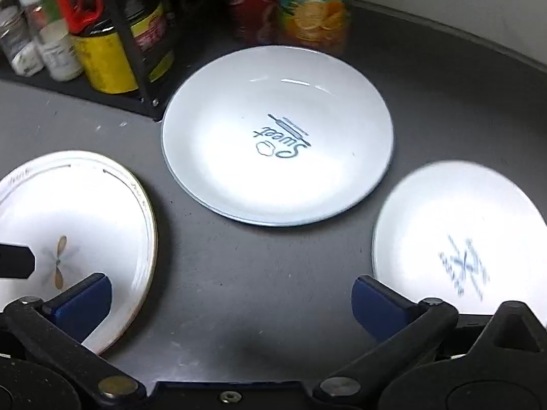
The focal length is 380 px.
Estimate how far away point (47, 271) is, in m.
0.291
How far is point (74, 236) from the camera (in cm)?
30.6
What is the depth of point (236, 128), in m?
0.348
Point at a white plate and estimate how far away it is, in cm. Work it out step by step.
Pixel: (275, 136)
Opposite edges: (162, 136), (393, 136)
Size in the image = 393 − 162 = 231 px
Actual size ≈ 19.3 cm
Depth = focal length × actual size / size in the image = 380 × 19.3 / 231 = 31.7 cm
